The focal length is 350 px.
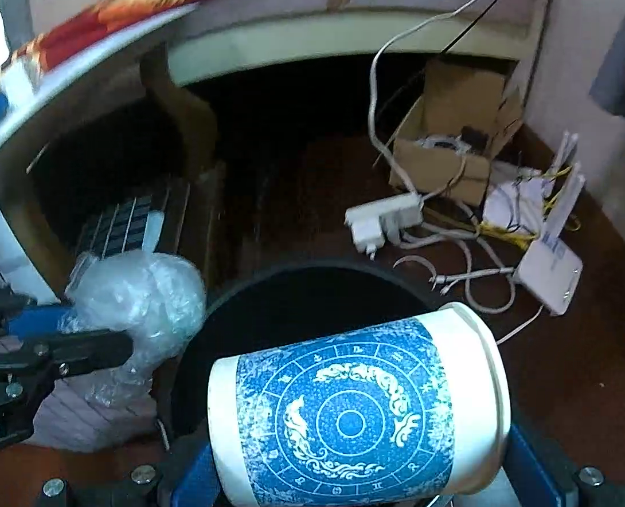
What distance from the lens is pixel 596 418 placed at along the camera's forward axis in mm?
353

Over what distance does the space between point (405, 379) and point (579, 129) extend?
781 mm

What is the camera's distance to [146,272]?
144 millimetres

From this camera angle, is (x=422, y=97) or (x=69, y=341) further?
(x=422, y=97)

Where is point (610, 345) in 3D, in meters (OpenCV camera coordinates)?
(0.499, 0.139, 0.420)

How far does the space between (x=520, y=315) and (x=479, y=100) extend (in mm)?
545

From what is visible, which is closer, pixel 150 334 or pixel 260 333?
pixel 150 334

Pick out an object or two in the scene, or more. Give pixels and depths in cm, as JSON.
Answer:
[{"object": "white router", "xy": [547, 275], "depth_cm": 49.2}, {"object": "white power strip", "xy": [385, 213], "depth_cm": 60.2}, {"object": "dark wooden floor", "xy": [619, 370], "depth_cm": 38.9}, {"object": "blue-and-white paper cup", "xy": [355, 421], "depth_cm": 8.2}, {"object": "open cardboard box", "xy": [453, 140], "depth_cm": 75.7}]

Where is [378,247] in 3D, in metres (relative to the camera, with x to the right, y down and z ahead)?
(0.115, -0.011, 0.612)

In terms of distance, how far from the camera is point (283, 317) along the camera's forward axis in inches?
13.57

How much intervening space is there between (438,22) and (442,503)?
31.30 inches

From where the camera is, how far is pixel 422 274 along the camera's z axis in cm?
57.0

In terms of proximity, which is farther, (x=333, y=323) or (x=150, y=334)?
(x=333, y=323)

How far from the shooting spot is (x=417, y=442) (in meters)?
0.079

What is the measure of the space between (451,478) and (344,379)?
4.5cm

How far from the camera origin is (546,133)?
689 millimetres

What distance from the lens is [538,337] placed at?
0.462 metres

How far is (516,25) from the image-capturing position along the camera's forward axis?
22.63 inches
